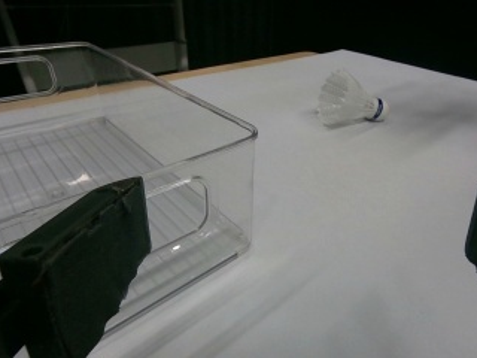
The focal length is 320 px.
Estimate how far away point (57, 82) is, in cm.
31.5
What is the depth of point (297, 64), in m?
0.588
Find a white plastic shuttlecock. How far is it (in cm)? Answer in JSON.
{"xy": [346, 103], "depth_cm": 35.3}
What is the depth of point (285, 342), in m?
0.154
